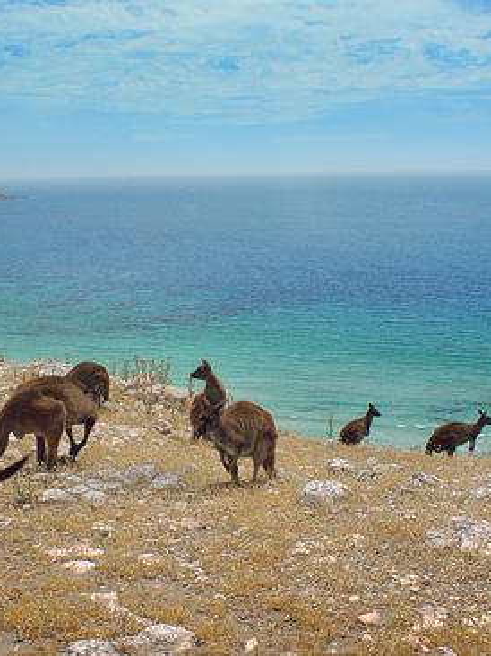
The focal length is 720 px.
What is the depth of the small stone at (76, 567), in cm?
686.3
